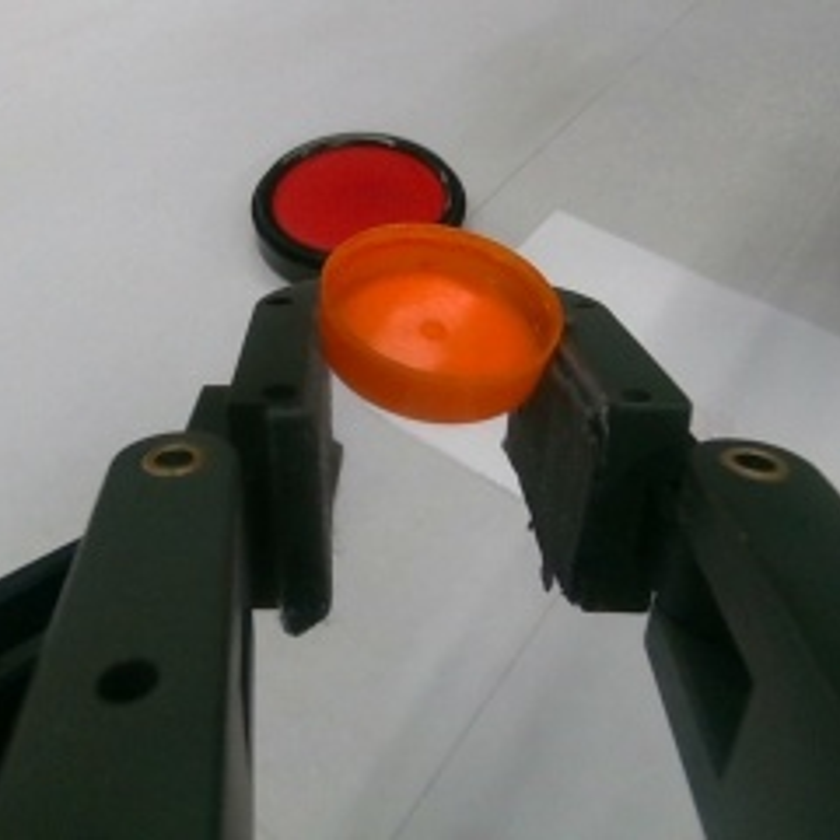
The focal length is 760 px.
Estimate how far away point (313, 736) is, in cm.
16.1
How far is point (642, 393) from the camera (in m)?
0.08
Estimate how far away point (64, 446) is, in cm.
20.5
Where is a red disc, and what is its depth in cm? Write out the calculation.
Position in the image: (358, 197)
Edges: (255, 228), (440, 161)
Apparent size = sqrt((440 - 255)^2 + (228 - 161)^2) = 197 px
Actual size: about 6.6 cm
Depth = focal length * actual size / apparent size = 760 * 6.6 / 197 = 25.5 cm
